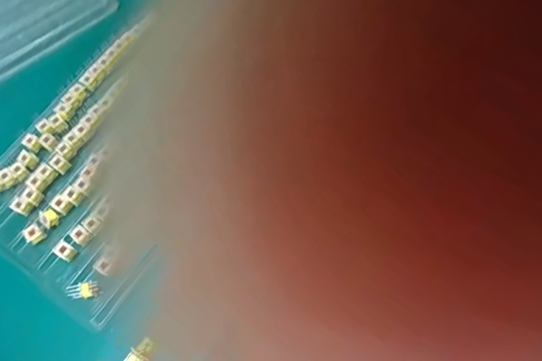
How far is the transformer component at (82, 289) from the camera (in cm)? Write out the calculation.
Edge pixels: (66, 294), (99, 288)
True size ≈ 3.1 cm
Apparent size = √((99 - 66)² + (294 - 288)²) = 34 px
Focal length ≈ 420 px
Depth = focal length · true size / apparent size = 420 · 3.1 / 34 = 38.3 cm
